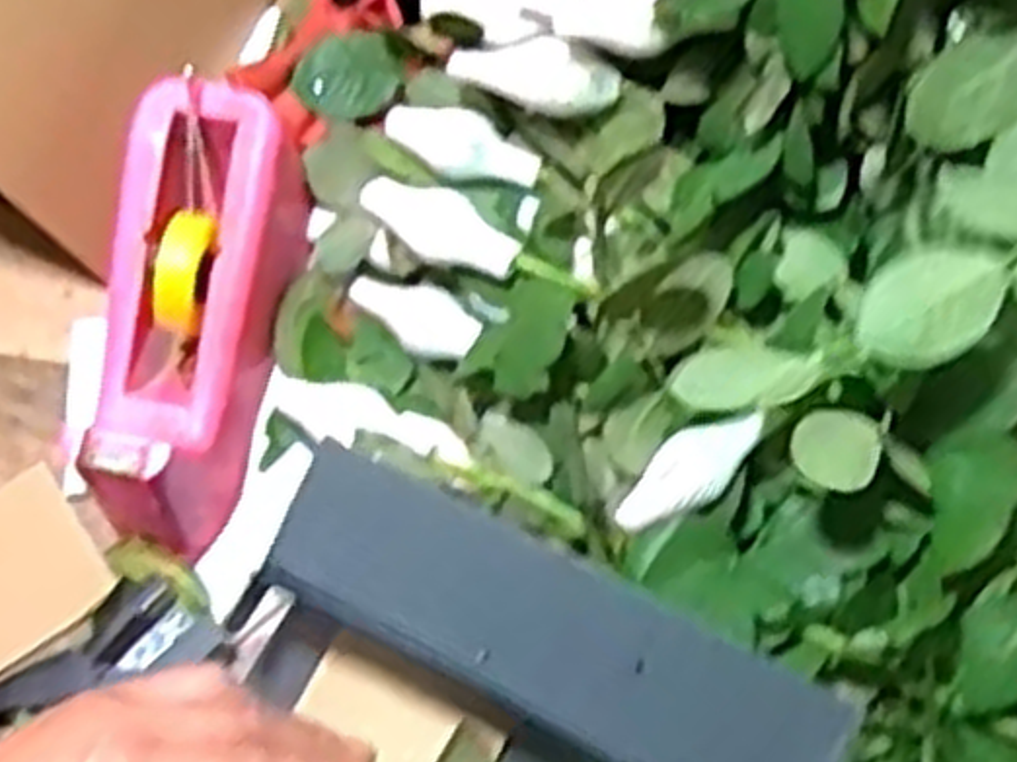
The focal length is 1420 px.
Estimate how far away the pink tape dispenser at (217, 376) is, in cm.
67.9
